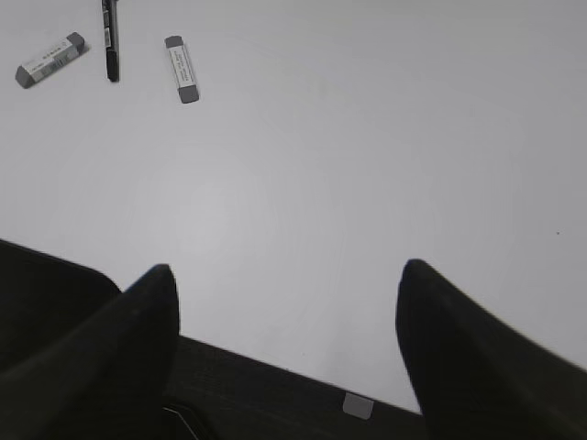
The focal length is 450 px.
Q: In the camera image, which side of the grey-and-white eraser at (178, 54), right or left, is the one farther from the gripper?
A. right B. left
A: B.
Q: To centre the grey-and-white eraser in a zoomed-in view, which direction should the view window pan, left or right?
A. left B. right
A: A.
